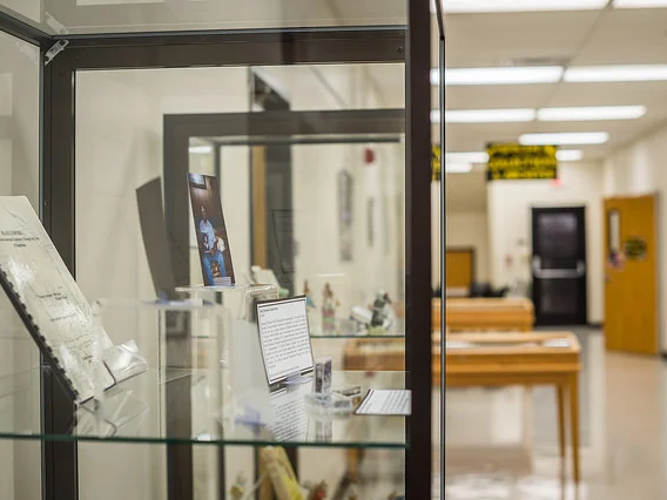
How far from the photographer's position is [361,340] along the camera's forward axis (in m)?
1.81

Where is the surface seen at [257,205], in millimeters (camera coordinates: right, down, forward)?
(-188, -109, 2033)

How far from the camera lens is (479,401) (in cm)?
843

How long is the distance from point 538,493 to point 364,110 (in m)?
3.88

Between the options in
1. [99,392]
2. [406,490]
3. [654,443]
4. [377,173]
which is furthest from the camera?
[654,443]

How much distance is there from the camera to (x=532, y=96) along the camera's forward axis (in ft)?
29.2

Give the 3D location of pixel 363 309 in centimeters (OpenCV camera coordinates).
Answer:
(7, 14, 193)

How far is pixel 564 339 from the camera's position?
5.62 meters

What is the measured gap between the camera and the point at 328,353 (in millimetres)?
1642

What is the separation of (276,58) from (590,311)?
15.5m

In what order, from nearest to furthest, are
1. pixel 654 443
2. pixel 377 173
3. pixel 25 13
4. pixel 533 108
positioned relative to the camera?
1. pixel 25 13
2. pixel 377 173
3. pixel 654 443
4. pixel 533 108

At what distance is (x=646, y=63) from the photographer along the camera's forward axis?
7.37m

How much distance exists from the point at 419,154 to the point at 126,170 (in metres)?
0.96

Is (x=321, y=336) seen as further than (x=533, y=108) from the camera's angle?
No

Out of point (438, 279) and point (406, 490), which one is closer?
point (406, 490)

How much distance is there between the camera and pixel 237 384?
142cm

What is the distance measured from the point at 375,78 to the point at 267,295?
50 cm

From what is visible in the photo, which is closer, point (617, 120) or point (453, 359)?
point (453, 359)

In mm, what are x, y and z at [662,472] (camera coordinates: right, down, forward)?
(2186, 1477, 5422)

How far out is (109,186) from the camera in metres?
1.78

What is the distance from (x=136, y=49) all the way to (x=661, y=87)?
8.01m

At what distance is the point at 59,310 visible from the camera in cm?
135

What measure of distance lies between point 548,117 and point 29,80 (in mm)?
9427
